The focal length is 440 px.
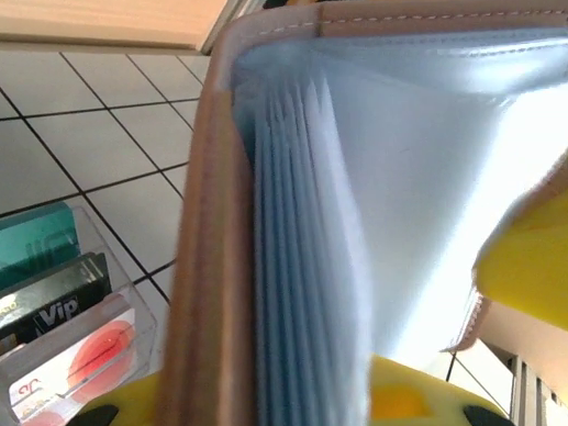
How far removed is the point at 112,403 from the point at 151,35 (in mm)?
689

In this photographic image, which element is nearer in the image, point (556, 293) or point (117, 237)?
point (556, 293)

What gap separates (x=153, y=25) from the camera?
2.115ft

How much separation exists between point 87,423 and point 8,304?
0.225m

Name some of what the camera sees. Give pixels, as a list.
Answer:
- tan cover (202, 265)

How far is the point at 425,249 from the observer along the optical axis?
0.099 m

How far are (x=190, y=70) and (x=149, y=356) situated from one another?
1.553ft

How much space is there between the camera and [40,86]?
0.449 m

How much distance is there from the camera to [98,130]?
0.460m

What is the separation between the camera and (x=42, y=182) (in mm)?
375

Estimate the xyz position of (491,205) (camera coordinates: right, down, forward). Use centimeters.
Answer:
(4.8, -0.2, 10.1)

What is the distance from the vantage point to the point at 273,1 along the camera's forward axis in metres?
0.730

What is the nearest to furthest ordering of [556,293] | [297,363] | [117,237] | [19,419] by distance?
[297,363]
[556,293]
[19,419]
[117,237]

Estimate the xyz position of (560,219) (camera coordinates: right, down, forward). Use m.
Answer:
(0.068, 0.001, 0.106)

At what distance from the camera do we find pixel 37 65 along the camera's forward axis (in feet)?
1.538

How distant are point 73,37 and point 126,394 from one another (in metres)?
0.601

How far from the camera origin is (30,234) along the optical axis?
266 mm

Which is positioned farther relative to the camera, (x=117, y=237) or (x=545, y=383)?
(x=545, y=383)
